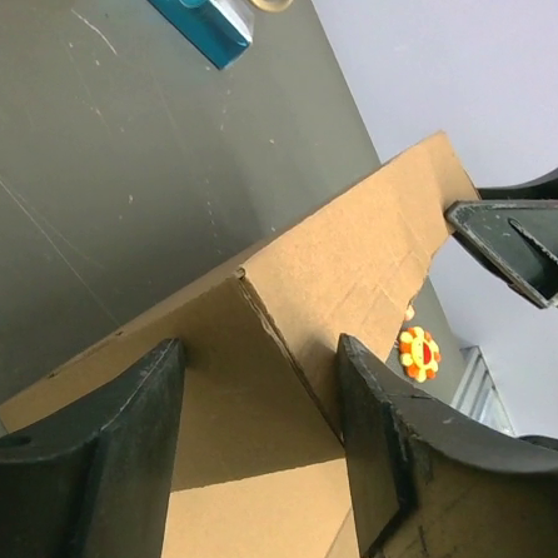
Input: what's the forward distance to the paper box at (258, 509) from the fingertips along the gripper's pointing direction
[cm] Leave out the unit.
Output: 2.2
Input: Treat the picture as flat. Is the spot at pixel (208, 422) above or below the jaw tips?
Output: below
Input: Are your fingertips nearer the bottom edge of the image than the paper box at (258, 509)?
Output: no
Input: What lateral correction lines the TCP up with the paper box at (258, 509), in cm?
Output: right 0.1
